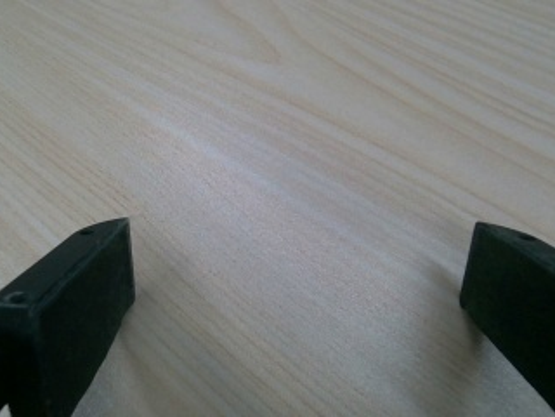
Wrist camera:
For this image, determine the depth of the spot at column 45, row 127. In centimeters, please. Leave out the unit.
12.4
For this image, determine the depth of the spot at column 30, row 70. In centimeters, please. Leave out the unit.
13.6
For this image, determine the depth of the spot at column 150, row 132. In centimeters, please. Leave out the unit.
12.5
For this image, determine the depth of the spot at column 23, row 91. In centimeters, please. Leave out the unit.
13.1
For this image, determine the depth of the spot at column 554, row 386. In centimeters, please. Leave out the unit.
6.7
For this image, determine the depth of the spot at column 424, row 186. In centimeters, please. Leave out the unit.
11.9
